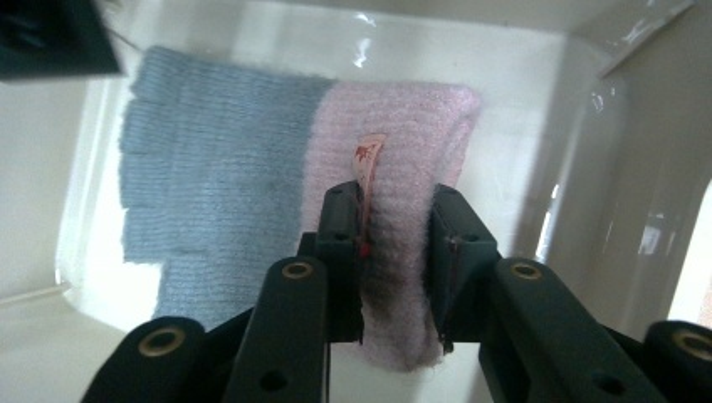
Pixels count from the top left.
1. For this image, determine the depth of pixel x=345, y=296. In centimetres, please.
7.6
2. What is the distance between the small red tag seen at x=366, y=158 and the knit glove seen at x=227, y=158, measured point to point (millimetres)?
66
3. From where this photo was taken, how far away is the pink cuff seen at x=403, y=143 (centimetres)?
9.2
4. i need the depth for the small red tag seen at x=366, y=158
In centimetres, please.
9.5
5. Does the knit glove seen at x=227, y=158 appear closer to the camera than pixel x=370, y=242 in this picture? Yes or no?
no
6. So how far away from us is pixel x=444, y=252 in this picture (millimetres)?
78
